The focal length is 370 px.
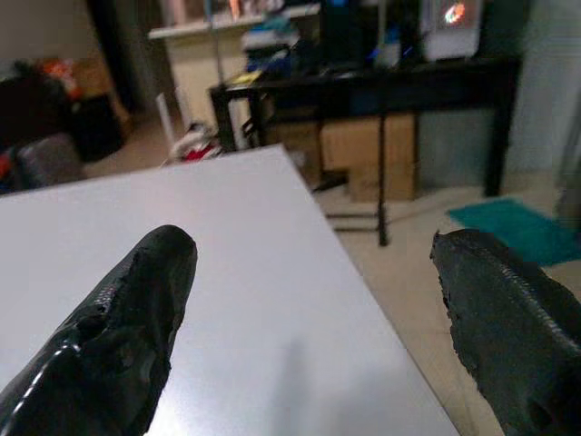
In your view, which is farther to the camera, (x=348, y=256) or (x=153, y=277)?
(x=348, y=256)

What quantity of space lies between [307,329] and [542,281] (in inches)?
8.88

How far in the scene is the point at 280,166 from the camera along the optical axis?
0.585 metres

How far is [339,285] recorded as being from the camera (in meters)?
0.318

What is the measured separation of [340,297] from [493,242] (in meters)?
0.233

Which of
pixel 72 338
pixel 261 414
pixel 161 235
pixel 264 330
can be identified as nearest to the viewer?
pixel 72 338

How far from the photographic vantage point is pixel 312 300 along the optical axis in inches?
12.08

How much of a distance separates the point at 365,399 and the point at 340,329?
2.33 inches

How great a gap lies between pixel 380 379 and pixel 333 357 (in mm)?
34

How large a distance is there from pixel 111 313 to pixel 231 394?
19.9 cm

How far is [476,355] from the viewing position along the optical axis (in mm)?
83

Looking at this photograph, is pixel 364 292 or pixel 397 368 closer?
pixel 397 368

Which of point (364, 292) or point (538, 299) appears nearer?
point (538, 299)

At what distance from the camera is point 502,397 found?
2.97 inches

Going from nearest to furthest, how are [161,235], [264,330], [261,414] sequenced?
[161,235], [261,414], [264,330]

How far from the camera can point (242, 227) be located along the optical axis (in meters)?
0.432

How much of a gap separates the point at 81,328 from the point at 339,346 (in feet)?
0.730

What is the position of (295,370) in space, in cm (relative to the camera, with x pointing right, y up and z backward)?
(0.3, -10.4, -24.7)

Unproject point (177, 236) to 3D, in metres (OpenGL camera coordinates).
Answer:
(-0.028, -0.006, -0.091)

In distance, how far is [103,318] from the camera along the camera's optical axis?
0.063 meters

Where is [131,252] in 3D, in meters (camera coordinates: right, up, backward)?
(-0.035, -0.008, -0.080)

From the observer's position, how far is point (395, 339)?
25.9 centimetres

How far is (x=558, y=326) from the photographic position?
0.198 ft
